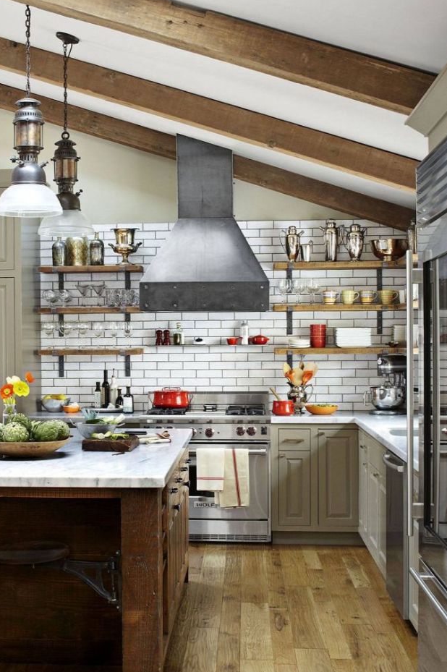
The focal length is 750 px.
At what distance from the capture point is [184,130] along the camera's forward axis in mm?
5871

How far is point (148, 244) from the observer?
6.53 meters

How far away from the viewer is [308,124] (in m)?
4.81

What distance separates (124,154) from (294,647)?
4400mm

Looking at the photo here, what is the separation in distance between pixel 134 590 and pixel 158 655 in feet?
1.00

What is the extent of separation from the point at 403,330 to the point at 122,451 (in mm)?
3228

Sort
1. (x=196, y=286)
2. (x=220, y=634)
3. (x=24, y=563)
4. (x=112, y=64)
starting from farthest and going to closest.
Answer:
(x=196, y=286)
(x=112, y=64)
(x=220, y=634)
(x=24, y=563)

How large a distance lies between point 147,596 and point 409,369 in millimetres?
1490

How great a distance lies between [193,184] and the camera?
20.2 feet

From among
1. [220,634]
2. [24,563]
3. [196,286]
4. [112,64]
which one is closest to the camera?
[24,563]

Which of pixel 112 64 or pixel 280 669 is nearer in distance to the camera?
pixel 280 669

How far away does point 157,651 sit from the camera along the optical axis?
128 inches

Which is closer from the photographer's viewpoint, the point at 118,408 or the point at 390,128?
the point at 390,128

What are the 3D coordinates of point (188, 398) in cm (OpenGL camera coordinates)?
(-30, -54, -640)

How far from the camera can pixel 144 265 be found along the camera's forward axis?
6.54m

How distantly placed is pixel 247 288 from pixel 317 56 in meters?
2.64

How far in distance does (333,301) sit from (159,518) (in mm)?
3415

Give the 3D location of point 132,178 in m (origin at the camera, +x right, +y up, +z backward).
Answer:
(-0.81, 1.40, -6.60)

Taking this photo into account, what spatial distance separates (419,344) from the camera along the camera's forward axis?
304cm

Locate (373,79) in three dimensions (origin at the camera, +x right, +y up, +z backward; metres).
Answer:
(0.67, 1.15, -3.32)

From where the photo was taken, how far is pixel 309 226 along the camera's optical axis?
21.3 feet

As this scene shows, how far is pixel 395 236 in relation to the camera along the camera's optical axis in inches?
252

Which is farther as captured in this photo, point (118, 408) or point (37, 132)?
point (118, 408)
